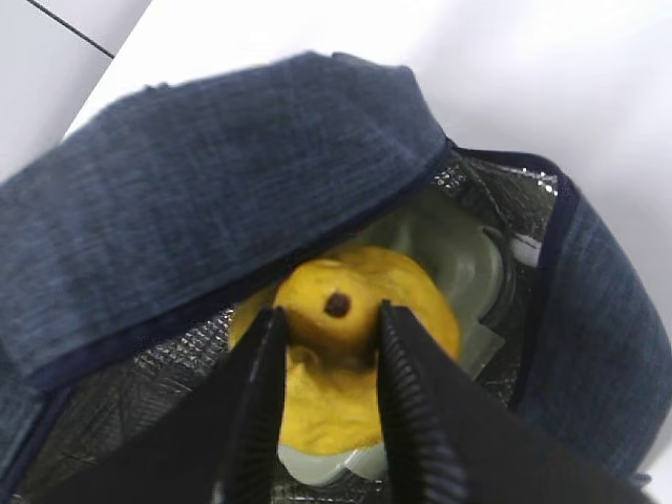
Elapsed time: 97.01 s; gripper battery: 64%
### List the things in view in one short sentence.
In view are a dark blue bag with a shiny lining, rounded yellow objects, a dull green item, two dark gripper fingers and a white surface.

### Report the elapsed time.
97.01 s

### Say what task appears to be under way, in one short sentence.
A gripper is putting a yellow object into a dark blue bag or taking it out.

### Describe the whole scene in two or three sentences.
An open dark blue bag with a shiny, textured lining lies on a white surface. Two dark gripper fingers reach into it around a rounded yellow object with a dark spot. More yellow shapes and a dull green item are visible inside the bag.

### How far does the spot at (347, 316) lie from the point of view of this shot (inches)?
About 4.5 inches.

